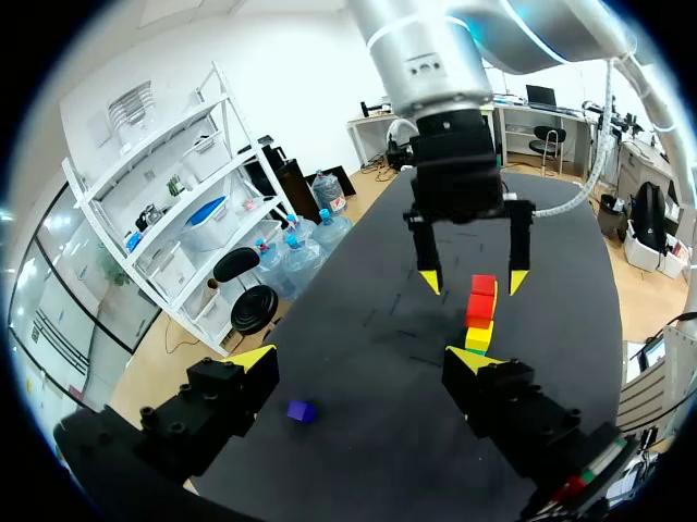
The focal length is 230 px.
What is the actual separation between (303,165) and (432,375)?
2390mm

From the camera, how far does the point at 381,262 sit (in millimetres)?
501

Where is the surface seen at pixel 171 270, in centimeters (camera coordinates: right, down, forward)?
(-108.3, 2.4, 99.7)

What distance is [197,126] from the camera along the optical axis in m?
1.178

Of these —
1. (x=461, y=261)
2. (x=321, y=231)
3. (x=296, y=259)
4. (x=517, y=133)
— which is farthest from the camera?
(x=517, y=133)

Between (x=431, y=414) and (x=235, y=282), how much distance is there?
142.1 centimetres

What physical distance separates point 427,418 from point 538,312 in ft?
0.828

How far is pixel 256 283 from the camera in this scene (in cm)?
131.6

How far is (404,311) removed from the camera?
39.8cm

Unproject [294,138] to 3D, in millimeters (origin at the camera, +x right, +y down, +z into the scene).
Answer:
(-662, -1310, 2028)

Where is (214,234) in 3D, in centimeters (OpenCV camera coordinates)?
(-86.8, -19.0, 116.6)

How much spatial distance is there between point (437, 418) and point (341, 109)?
297.9cm

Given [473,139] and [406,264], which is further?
[406,264]

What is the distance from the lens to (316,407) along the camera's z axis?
0.313m

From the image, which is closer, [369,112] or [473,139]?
[473,139]

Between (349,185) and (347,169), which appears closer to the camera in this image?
(349,185)

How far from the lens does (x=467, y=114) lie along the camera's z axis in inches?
5.35

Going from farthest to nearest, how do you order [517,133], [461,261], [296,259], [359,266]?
[517,133] → [296,259] → [359,266] → [461,261]

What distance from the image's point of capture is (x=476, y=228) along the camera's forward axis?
1.583 feet

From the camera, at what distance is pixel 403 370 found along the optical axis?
0.322m

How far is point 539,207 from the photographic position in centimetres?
46.2

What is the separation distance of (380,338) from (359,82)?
3253mm

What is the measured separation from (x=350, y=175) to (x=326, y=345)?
2.772 metres
